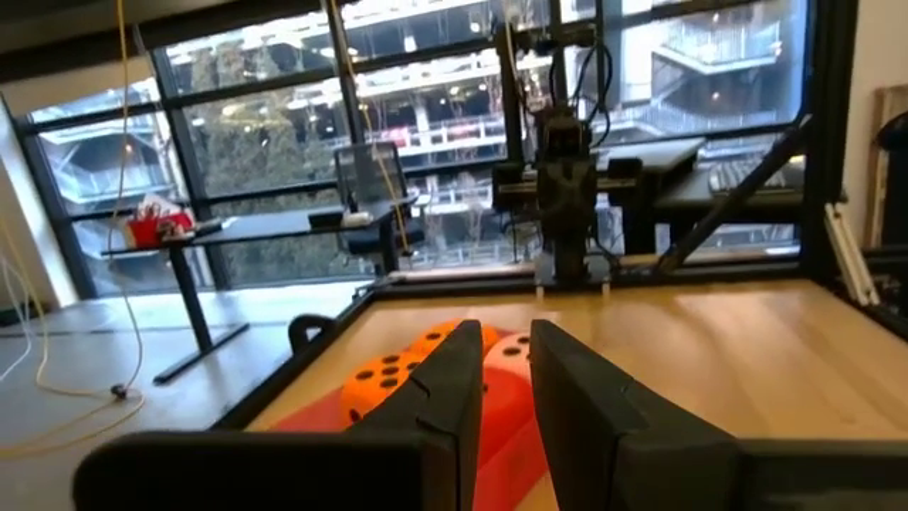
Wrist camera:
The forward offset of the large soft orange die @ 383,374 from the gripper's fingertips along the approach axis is 10.4 inches.
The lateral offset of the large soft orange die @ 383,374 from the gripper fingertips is 3.1 inches to the left.
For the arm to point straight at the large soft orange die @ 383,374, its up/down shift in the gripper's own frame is 7.4 inches down.
